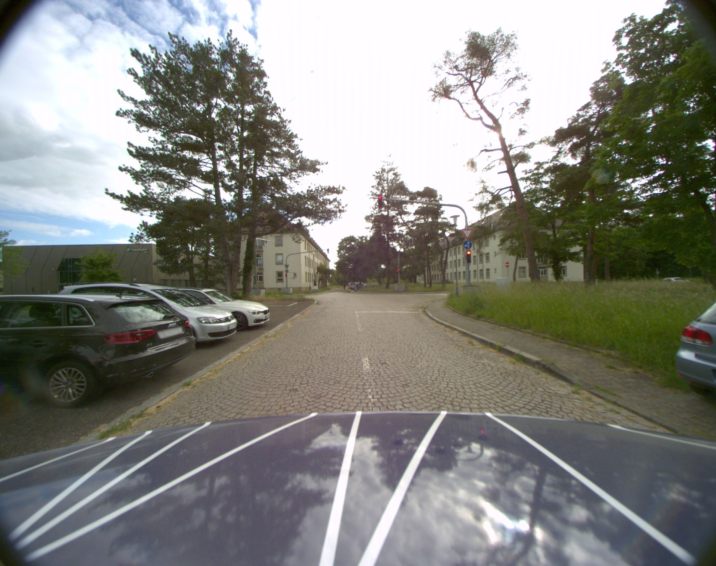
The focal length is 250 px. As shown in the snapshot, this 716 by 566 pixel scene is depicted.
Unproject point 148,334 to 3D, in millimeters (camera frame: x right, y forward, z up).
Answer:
(-3156, 3765, -734)

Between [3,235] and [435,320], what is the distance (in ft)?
147

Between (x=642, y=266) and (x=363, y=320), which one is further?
(x=642, y=266)

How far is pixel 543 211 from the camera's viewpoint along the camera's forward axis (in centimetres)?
2549

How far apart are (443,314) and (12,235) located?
4485cm

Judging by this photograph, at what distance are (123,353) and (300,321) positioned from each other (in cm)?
864

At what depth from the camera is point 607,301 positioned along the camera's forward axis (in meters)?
5.65

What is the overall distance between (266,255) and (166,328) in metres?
47.8

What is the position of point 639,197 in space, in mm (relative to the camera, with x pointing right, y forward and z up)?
(17672, 15889, 5582)

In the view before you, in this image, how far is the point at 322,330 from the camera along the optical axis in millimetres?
9106

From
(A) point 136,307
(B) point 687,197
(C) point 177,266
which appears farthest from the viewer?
(C) point 177,266

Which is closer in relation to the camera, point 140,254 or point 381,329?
point 381,329

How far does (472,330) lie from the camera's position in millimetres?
8150

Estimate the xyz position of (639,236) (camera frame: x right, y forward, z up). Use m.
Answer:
(18.33, 16.47, 3.20)

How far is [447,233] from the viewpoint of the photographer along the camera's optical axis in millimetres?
36086

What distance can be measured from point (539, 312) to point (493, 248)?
5238cm

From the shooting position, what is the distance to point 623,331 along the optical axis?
4827 mm

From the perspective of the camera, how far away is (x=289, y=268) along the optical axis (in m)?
49.2

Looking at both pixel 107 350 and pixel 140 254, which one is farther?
pixel 140 254

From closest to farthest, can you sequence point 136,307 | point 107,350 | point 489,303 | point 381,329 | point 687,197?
point 107,350, point 136,307, point 381,329, point 489,303, point 687,197

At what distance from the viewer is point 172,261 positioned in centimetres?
4116

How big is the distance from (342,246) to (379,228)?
14.5 meters

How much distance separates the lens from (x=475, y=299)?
1088 centimetres
